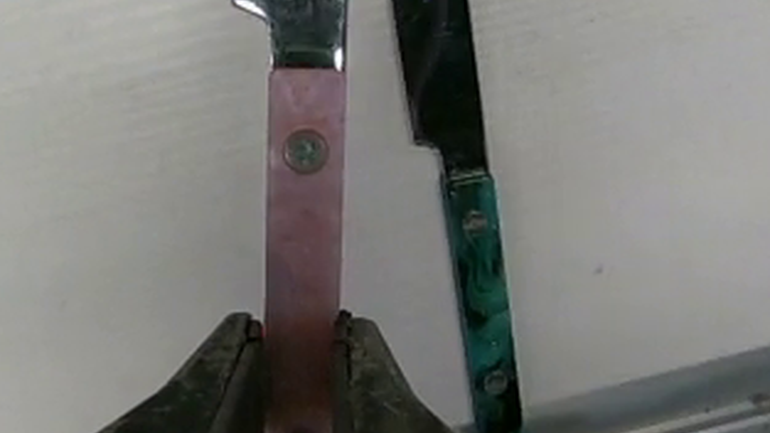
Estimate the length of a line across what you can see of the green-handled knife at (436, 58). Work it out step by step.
Real size ≈ 1.7 cm
Endpoints: (401, 63), (474, 53)
Size in pixels = √((474 − 401)² + (63 − 53)²) = 74 px
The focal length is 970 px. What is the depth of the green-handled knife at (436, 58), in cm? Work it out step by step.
Distance = focal length × real size ÷ size in pixels = 970 × 1.7 ÷ 74 = 22.3 cm
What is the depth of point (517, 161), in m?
0.237
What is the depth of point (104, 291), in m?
0.245
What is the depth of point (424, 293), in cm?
25.0
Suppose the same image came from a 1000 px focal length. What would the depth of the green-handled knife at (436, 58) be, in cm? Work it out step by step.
Distance = focal length × real size ÷ size in pixels = 1000 × 1.7 ÷ 74 = 23.0 cm
